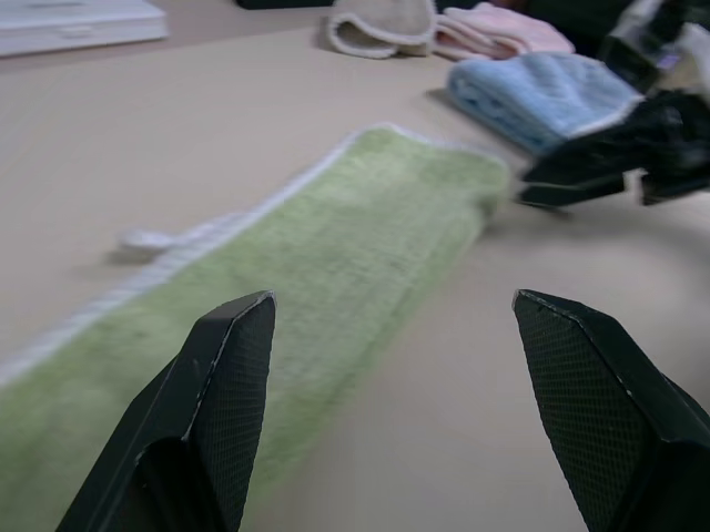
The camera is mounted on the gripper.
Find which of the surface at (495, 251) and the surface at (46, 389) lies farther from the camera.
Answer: That's the surface at (495, 251).
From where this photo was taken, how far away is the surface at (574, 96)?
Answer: Roughly 15.0 inches.
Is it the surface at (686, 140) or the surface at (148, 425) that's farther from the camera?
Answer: The farther one is the surface at (686, 140).
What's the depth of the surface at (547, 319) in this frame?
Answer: Approximately 3.5 inches.
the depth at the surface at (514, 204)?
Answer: I'd estimate 11.6 inches.
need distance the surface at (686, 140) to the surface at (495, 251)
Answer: Best guess: 4.9 inches.
